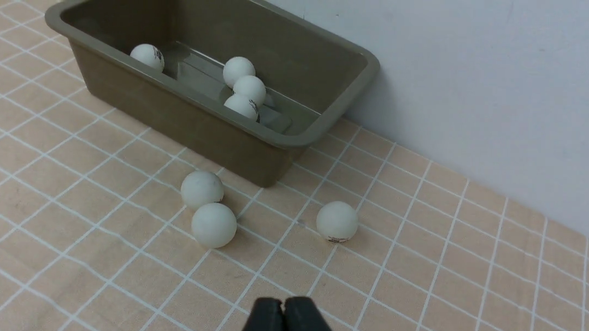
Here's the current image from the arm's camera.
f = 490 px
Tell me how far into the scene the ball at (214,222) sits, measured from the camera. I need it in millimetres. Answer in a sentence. That's 423 mm.
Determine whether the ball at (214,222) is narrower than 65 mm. yes
